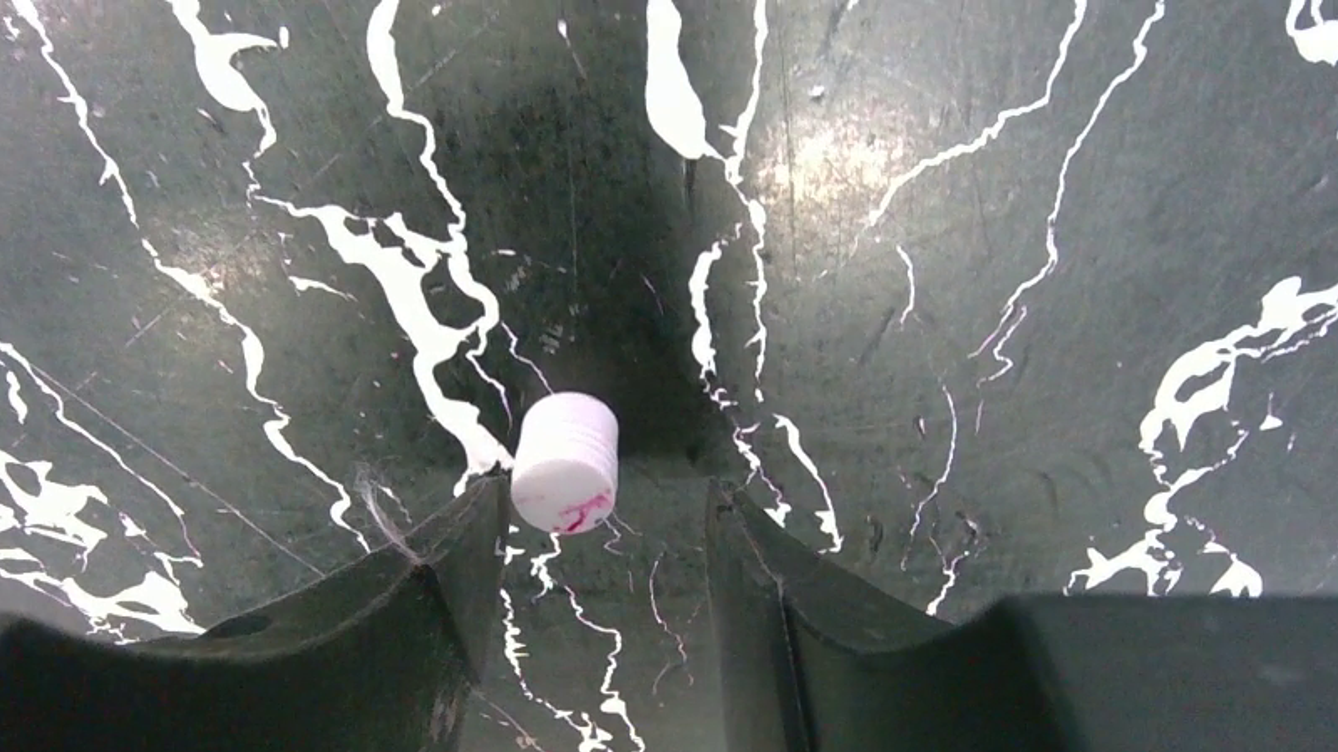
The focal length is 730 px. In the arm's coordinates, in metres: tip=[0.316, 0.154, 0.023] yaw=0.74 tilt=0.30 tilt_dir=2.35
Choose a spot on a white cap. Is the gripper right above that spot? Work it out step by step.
White cap: at (568, 464)
Going straight down, the gripper lands at: (602, 495)
Gap right in the image ≈ -0.006 m
Gap up in the image ≈ 0.015 m
Image right, in the arm's axes = (cos(yaw), sin(yaw)) = (cos(0.74), sin(0.74)) = (0.738, 0.674)
Image up, in the arm's axes = (-sin(yaw), cos(yaw)) = (-0.674, 0.738)
Move = gap right * image right + gap up * image up = -0.006 * (0.738, 0.674) + 0.015 * (-0.674, 0.738) = (-0.015, 0.007) m
Target = tip + move = (0.316, 0.154) + (-0.015, 0.007) = (0.301, 0.161) m
Distance to move = sqrt((-0.015)^2 + 0.007^2) = 0.017 m
Lined up (within 0.02 m)? 0.017 < 0.02, so yes
